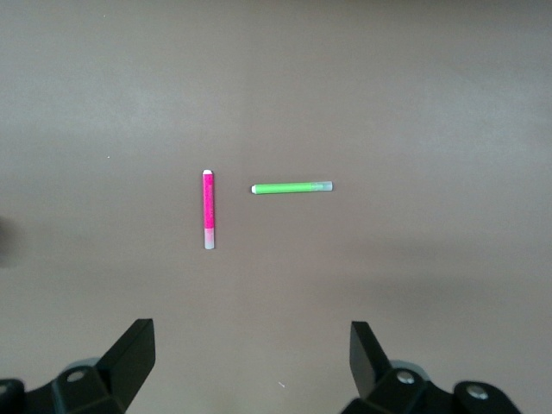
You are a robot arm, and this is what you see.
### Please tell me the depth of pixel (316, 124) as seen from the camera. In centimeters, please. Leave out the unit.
54.5

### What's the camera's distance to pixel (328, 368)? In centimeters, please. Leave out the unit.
60.8

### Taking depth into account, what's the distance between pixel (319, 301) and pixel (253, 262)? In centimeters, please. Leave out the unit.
13.6

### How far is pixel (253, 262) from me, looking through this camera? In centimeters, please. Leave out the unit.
57.9

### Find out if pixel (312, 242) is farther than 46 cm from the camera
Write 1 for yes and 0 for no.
1

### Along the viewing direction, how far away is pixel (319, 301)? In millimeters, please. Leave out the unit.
589

